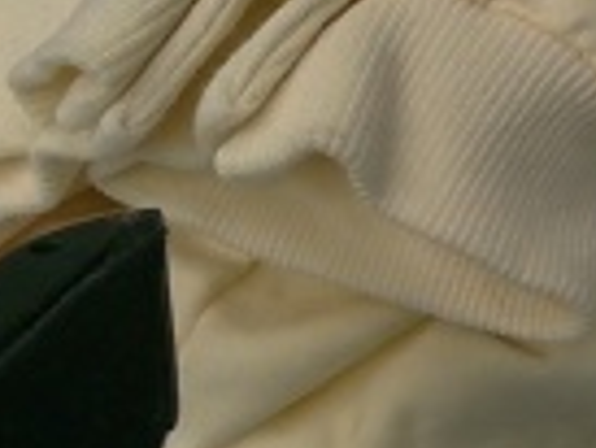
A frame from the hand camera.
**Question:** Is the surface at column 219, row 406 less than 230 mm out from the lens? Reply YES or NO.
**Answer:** YES

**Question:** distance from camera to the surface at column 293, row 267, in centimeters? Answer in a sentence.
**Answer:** The surface at column 293, row 267 appears at a camera distance of 14.2 cm.

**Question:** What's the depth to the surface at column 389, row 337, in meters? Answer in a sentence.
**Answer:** The range from the camera to the surface at column 389, row 337 is 0.148 m.

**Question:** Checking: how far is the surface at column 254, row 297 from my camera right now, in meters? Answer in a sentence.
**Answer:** The surface at column 254, row 297 sits 0.154 m from the camera.

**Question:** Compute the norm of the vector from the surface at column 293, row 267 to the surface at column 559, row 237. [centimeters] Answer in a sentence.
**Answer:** The Euclidean distance from the surface at column 293, row 267 to the surface at column 559, row 237 measures 4.0 cm.

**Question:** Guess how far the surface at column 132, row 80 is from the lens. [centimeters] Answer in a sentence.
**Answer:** The range from the camera to the surface at column 132, row 80 is 12.9 cm.

